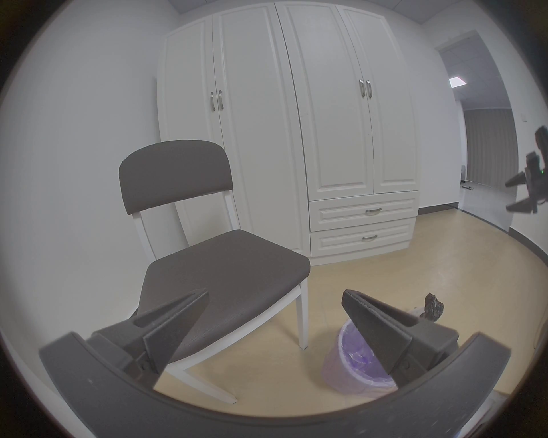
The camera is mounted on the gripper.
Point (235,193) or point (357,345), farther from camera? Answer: point (235,193)
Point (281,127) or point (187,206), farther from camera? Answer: point (187,206)
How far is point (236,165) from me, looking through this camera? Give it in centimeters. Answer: 73.4
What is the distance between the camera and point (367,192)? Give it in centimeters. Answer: 75.7
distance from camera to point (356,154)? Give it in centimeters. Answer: 69.1
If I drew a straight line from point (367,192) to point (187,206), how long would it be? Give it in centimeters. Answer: 105.6
